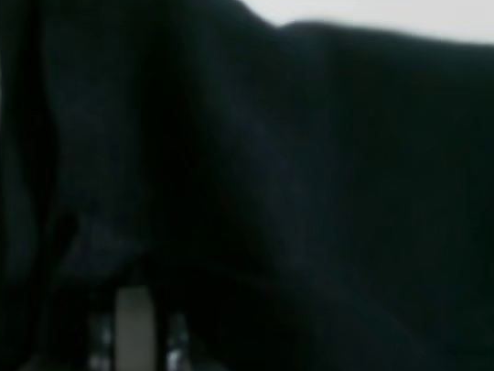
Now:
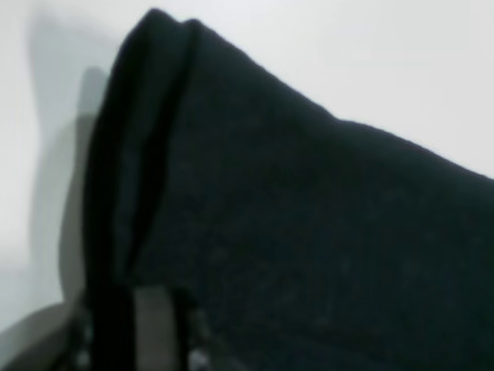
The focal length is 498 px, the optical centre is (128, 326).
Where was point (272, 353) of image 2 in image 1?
[222, 286]
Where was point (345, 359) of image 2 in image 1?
[321, 283]
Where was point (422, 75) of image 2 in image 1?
out of view
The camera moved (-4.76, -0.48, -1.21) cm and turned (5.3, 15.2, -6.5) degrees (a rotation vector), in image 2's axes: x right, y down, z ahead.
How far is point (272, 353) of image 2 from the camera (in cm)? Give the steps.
Match in image 1: (222, 286)
Lens distortion: small
Without the rotation = (222, 286) rotated by (-5.3, -15.2, 6.5) degrees = (90, 336)
Disparity in x = 90 - 272 = -182 px
Pixels from centre = 90 - 128 = -38 px
Depth = (focal length × move right - pixels from centre × move ahead) / disparity = (498 × (-4.76) - (-38) × (-1.21)) / (-182) = (-2370.48 - 45.98) / (-182) = -2416.46 / (-182) = 13.3 cm
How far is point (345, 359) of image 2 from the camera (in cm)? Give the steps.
Match in image 1: (321, 283)
Lens distortion: small
Without the rotation = (321, 283) rotated by (-5.3, -15.2, 6.5) degrees = (181, 344)
Disparity in x = 181 - 345 = -164 px
Pixels from centre = 181 - 128 = 53 px
Depth = (focal length × move right - pixels from centre × move ahead) / disparity = (498 × (-4.76) - 53 × (-1.21)) / (-164) = (-2370.48 - (-64.13)) / (-164) = -2306.35 / (-164) = 14.1 cm
